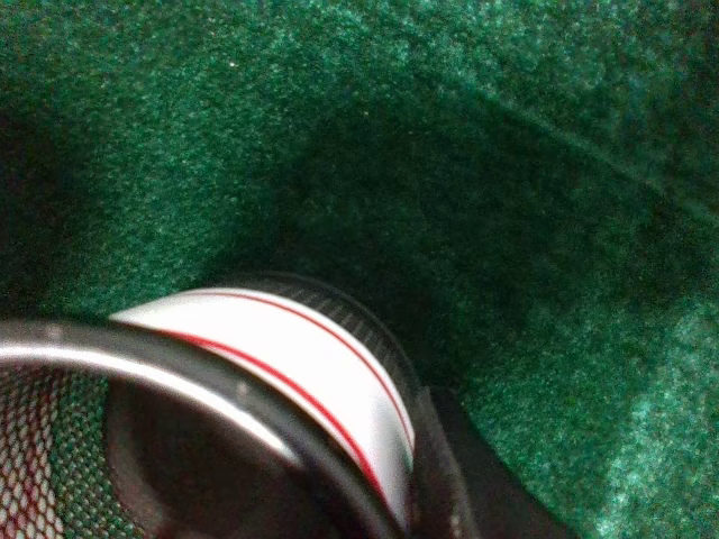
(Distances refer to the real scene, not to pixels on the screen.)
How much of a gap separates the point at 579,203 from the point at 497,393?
0.055 m

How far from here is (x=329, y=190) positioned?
17.9cm

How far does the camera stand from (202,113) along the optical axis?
0.176m

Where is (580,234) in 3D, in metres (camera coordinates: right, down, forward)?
(0.056, -0.010, 0.179)

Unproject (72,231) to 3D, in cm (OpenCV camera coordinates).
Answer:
(-7.7, -1.1, 18.1)

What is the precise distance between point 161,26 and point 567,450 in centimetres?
15.4

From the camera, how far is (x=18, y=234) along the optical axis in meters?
0.181

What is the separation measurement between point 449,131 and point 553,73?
0.029m

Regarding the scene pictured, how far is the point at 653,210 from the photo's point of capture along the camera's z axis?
0.178 metres

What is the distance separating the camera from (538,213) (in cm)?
17.8

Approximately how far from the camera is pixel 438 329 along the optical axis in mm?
183

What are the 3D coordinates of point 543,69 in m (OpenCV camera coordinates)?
(0.045, -0.052, 0.174)

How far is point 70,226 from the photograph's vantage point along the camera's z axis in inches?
7.11

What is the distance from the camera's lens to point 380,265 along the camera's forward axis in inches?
7.11

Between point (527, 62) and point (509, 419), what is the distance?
9.4cm

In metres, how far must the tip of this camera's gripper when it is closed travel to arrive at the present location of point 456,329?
0.064

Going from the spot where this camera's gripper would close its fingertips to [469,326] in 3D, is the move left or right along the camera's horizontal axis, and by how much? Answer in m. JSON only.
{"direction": "right", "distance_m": 0.024}

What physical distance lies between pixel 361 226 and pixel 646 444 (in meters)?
0.097

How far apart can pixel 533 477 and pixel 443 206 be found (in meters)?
0.079

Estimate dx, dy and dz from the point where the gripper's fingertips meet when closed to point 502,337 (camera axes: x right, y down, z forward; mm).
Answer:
(33, -13, 59)

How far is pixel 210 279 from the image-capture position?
0.595ft

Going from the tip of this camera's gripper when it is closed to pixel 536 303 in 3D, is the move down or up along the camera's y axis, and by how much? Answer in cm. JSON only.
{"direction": "up", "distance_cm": 2.2}
